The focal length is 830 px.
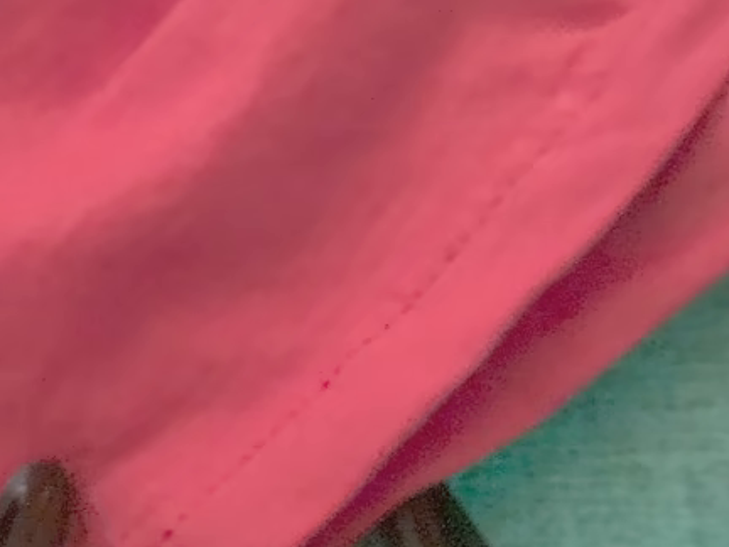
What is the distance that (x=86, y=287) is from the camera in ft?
0.324

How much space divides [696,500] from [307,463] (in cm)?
3.9

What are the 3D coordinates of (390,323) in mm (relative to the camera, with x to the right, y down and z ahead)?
(3, 6, 97)

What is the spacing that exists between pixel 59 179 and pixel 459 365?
5.6 cm

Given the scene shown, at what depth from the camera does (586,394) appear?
0.095 m

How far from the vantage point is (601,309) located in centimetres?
9.4

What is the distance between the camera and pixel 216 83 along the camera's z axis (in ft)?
0.339

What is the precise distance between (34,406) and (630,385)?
0.233 feet

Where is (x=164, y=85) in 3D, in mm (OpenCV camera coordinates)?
(-25, -24, 107)

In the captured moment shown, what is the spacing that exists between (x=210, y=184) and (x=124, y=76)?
24mm

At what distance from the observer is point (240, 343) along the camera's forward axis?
0.100m

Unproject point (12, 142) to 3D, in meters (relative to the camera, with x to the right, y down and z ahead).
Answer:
(-0.049, -0.019, 0.113)

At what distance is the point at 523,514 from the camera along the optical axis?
0.090 m

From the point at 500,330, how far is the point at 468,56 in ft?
0.111

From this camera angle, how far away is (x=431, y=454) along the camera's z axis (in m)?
0.092

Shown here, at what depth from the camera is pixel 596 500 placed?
0.088 metres

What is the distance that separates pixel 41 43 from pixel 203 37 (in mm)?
29

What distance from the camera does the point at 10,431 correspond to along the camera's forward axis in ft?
0.334
